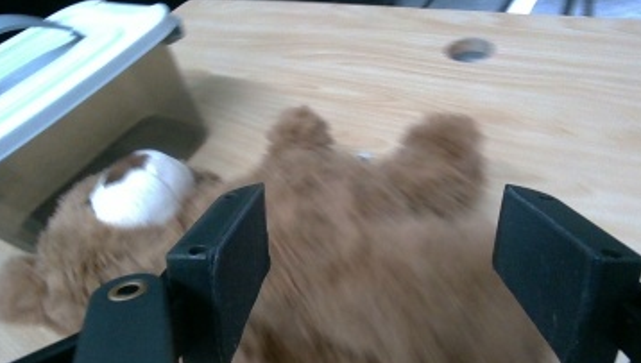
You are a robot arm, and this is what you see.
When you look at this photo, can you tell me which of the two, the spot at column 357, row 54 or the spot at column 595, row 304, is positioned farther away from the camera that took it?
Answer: The spot at column 357, row 54.
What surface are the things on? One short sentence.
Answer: They are on a light wood-look tabletop.
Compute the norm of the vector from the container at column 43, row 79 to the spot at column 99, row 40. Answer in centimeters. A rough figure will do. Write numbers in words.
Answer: Six centimetres.
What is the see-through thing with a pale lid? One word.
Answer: Container
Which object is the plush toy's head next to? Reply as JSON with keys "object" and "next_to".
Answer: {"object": "plush toy's head", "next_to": "clear container"}
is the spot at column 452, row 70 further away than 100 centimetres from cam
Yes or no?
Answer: No.
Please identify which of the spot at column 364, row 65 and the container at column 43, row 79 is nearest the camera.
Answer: The container at column 43, row 79.
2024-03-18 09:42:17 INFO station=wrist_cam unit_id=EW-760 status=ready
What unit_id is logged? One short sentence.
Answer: The logged unit_id is EW-760.
